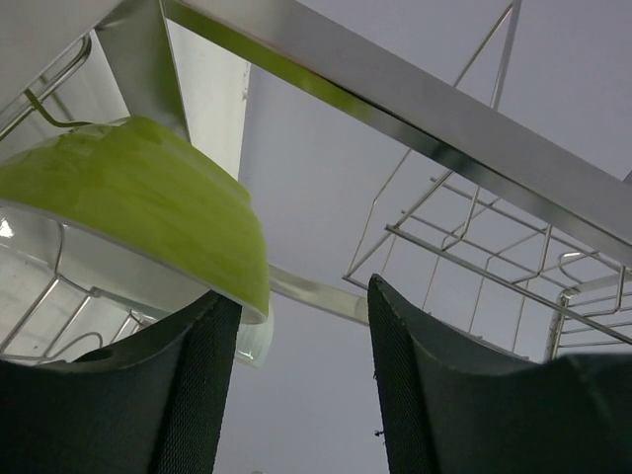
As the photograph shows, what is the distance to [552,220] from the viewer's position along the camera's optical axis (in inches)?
4.23

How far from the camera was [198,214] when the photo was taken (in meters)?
0.118

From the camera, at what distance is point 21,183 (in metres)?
0.093

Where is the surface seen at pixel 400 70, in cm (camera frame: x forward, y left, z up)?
(10.5, -2.1, 4.6)

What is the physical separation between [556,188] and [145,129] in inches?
4.82

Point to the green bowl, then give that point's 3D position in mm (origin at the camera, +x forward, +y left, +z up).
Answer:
(139, 207), at (103, 49, 9)

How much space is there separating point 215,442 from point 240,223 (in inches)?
2.72

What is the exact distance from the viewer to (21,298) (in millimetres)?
224

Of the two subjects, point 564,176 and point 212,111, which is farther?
point 212,111

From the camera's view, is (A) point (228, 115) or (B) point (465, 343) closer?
(B) point (465, 343)

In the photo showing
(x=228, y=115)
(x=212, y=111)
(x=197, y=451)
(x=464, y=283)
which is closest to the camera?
(x=197, y=451)

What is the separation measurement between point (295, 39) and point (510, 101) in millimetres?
357

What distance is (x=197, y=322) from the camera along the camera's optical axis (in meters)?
0.101

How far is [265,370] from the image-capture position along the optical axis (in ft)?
2.586

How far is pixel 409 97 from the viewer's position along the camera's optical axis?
102mm

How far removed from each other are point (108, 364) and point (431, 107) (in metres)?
0.096

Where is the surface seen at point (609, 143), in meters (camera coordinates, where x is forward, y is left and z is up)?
(0.377, -0.285, 0.096)

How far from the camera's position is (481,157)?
10.1cm
